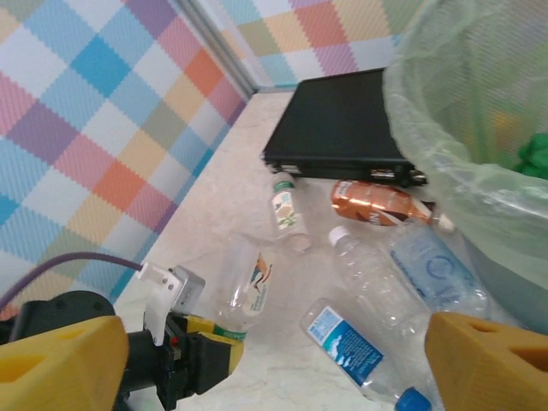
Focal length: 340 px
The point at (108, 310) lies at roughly 279 millimeters from the camera.
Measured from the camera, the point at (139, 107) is 740 millimeters away.
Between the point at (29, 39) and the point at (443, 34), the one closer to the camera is the point at (443, 34).
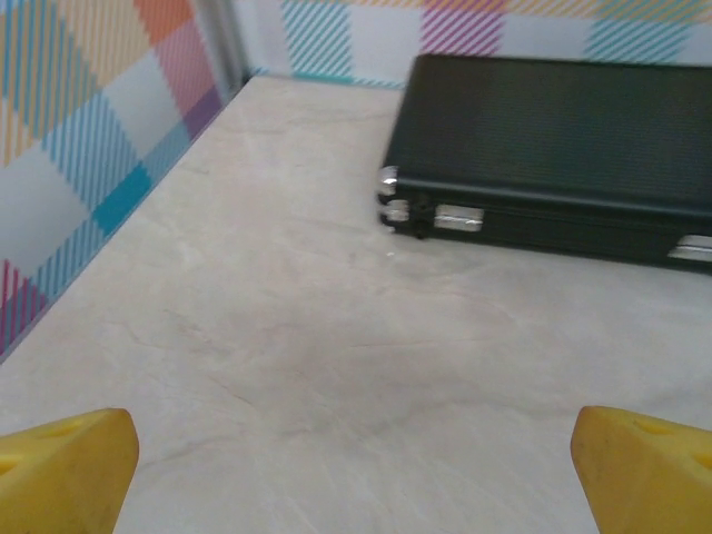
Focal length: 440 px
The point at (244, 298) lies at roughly 344 millimeters from the camera.
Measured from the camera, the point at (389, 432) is 272 millimeters away.
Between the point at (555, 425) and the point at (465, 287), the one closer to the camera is the point at (555, 425).
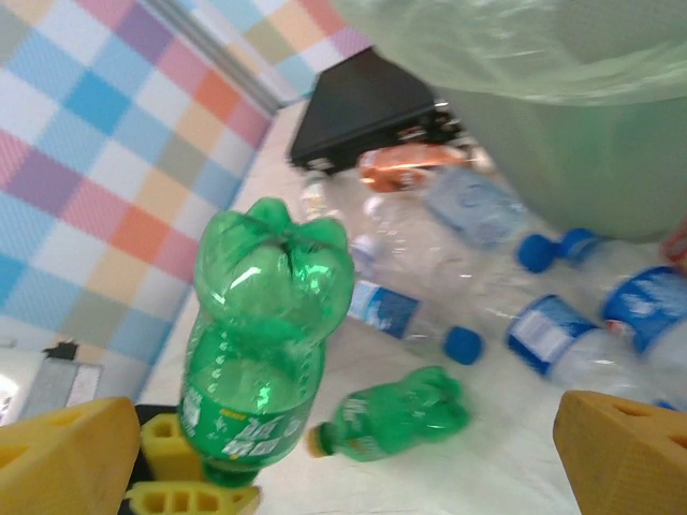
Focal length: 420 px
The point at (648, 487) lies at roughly 67 millimeters from the camera.
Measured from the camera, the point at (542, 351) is 296 millimeters away.
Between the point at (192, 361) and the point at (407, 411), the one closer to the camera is the point at (192, 361).
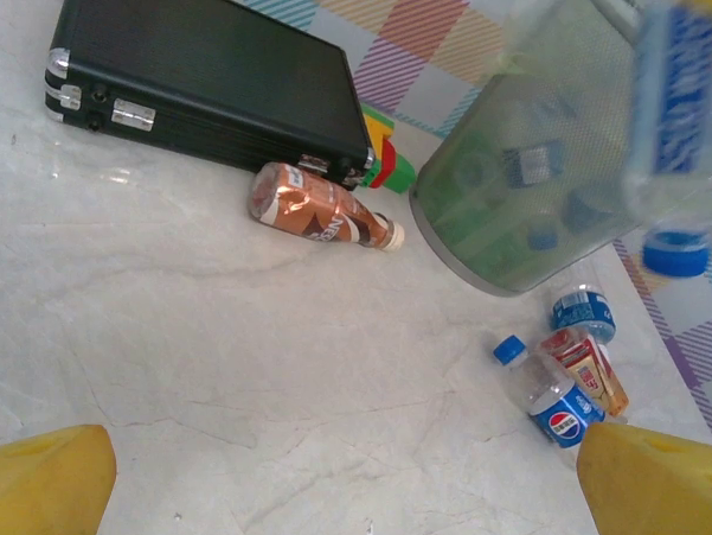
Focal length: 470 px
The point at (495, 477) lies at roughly 418 millimeters from the camera.
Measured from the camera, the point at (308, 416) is 355 millimeters away.
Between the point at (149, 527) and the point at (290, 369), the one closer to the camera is the point at (149, 527).
